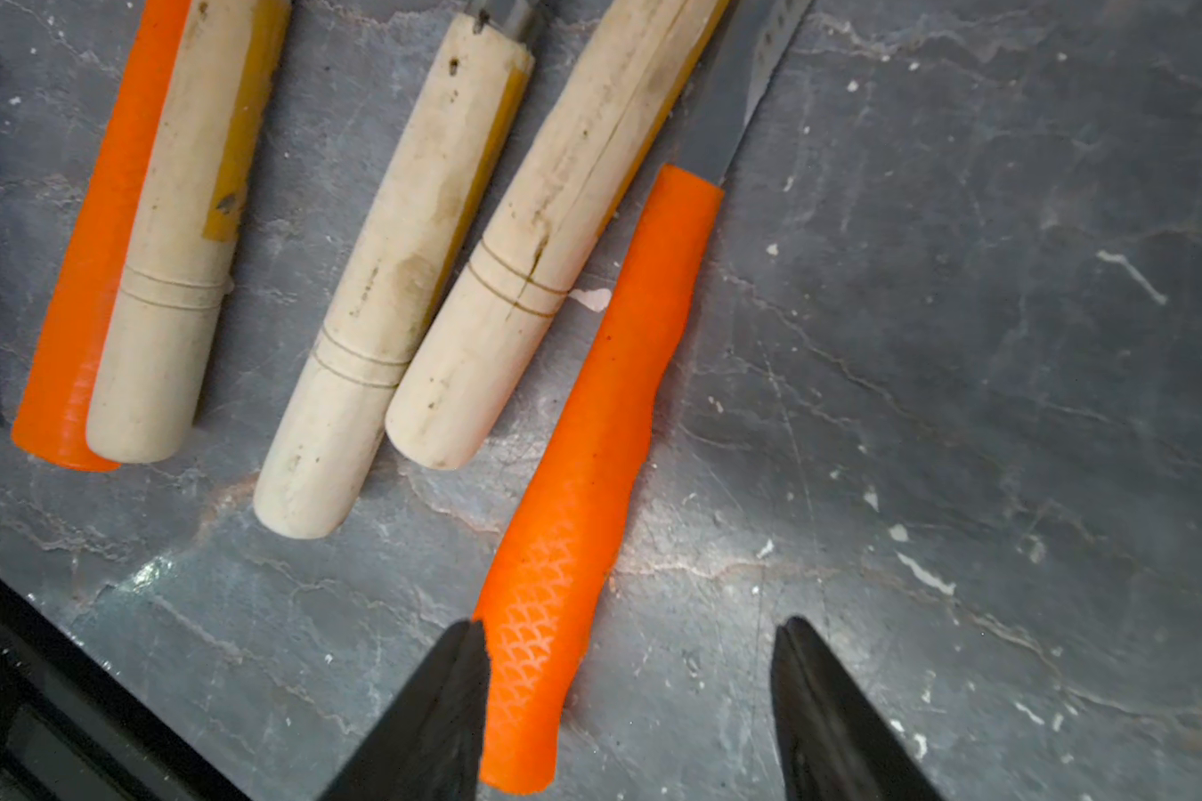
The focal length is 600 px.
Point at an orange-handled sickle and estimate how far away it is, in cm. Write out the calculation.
Location: (560, 547)
Endpoints: (488, 783), (669, 166)
Size in the image = sqrt((669 - 488)^2 + (783 - 166)^2) = 643 px
Actual size: about 14.1 cm
Distance from the camera = focal length * actual size / size in the image = 600 * 14.1 / 643 = 13.2 cm
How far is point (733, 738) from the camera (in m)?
0.149
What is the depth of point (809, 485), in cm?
14.0
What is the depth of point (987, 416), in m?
0.130
